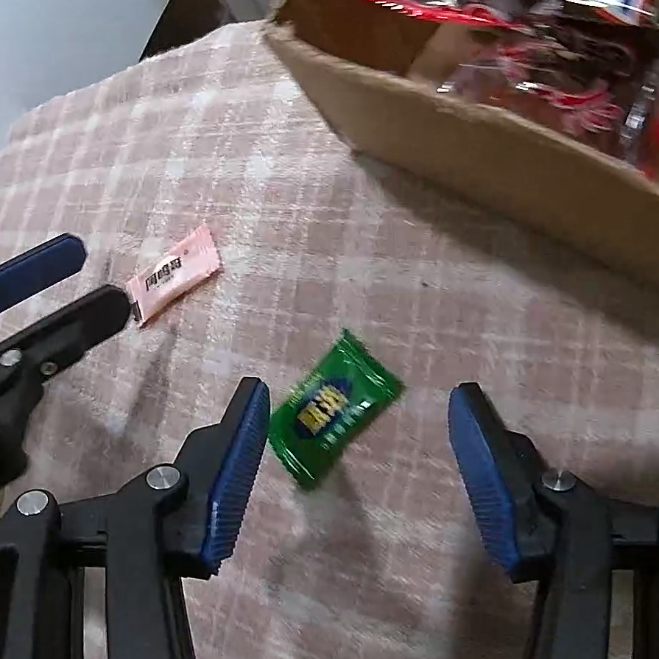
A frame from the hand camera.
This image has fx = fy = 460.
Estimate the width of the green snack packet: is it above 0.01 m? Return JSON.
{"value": true}

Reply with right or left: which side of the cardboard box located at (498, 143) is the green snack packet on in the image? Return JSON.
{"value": "left"}

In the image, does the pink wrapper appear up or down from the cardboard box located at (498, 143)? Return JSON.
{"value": "down"}

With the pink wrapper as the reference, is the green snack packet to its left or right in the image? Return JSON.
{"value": "right"}

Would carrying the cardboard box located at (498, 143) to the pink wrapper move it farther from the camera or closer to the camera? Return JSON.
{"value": "farther"}

